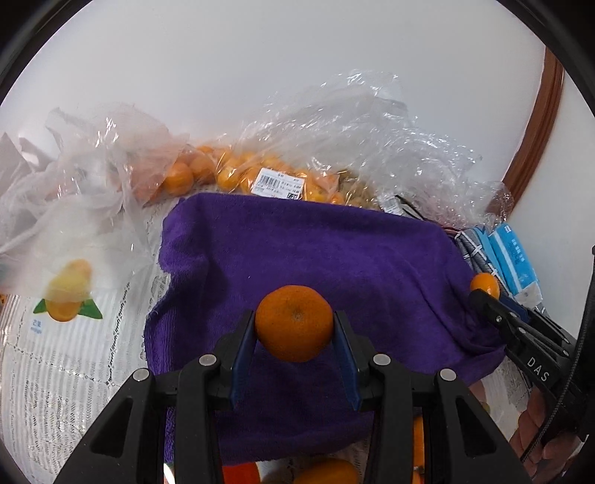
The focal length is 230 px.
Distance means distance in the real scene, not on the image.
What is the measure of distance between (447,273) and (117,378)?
366 mm

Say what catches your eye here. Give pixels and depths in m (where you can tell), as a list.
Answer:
- mandarin [294,323]: 0.102 m
- fruit-print tablecloth [67,335]
- purple towel [316,257]: 0.227 m

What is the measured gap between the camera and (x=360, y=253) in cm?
25.0

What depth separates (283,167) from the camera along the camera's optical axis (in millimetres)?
273

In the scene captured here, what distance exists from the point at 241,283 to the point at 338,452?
0.152 m

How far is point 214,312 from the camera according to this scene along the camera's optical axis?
0.158m

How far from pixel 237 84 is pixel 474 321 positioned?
1.454 feet

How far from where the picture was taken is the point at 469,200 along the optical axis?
406 mm

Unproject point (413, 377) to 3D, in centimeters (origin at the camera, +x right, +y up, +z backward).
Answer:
(4.4, -4.4, -6.8)

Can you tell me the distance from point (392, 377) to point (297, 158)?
0.925 feet

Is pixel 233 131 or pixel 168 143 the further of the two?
pixel 233 131

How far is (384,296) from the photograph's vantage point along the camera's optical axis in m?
0.213

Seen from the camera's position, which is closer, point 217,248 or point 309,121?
point 217,248

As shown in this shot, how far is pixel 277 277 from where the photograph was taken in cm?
19.9

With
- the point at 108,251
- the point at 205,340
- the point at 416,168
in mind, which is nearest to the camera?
the point at 205,340

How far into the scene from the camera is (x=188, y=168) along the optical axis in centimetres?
24.7

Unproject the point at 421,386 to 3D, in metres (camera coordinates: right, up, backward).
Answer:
(0.046, -0.046, -0.063)

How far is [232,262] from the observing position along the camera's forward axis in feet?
0.643
